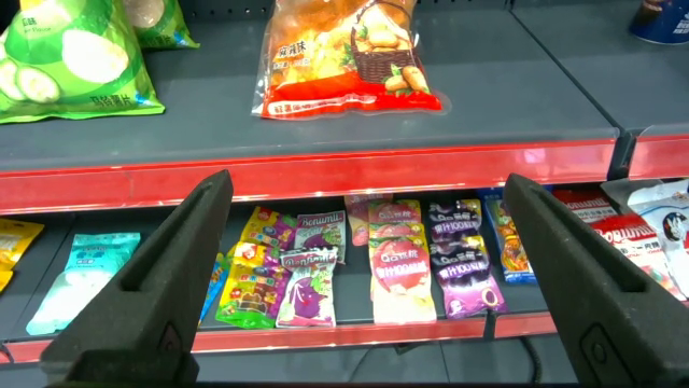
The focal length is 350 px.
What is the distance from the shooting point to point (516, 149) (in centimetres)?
32.4

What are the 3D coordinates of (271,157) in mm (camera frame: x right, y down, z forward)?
(-63, -39, 316)

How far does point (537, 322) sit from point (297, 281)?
450mm

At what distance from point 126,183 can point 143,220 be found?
0.539m

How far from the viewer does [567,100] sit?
364 millimetres

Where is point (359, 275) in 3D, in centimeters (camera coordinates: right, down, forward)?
(3.2, 14.5, 69.8)

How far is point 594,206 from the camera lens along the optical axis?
76.2 centimetres

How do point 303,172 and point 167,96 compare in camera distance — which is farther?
point 167,96

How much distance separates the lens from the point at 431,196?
2.609 ft

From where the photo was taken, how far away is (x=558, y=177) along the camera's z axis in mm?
337

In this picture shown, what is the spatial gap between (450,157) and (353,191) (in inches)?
3.68

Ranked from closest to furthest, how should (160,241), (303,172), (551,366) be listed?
(160,241)
(303,172)
(551,366)

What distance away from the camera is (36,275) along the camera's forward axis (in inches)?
29.01

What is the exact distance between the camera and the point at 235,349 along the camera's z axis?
0.648 m

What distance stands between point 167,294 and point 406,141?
275mm

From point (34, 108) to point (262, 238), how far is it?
0.446 metres

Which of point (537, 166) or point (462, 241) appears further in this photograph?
point (462, 241)

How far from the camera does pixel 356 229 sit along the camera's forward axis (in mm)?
754

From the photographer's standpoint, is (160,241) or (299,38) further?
(299,38)

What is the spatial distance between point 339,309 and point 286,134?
416 mm

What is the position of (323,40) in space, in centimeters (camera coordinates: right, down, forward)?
(-1.8, -15.1, 32.9)

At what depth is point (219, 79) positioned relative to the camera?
411 mm

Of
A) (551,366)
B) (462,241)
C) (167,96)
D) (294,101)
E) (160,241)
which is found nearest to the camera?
(160,241)
